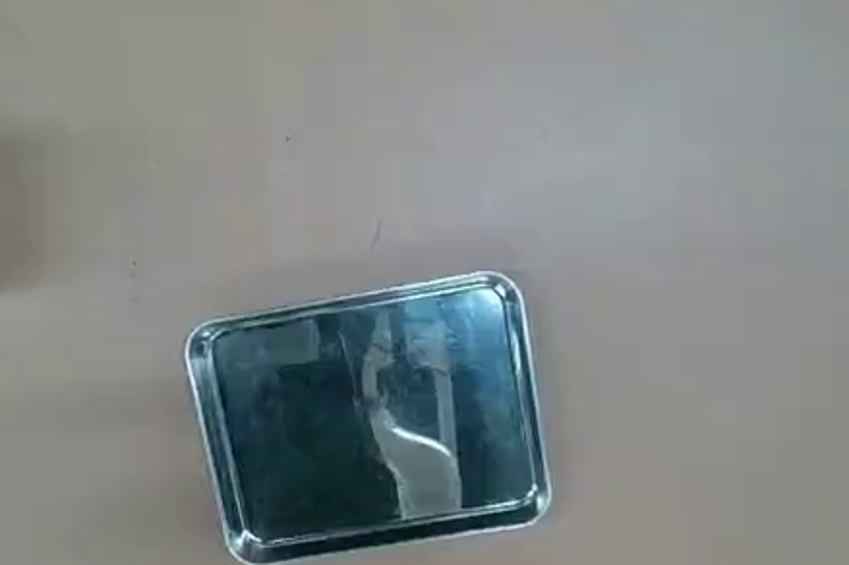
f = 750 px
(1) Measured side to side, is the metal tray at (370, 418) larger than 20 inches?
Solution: no
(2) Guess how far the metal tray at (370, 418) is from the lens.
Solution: 0.598 meters
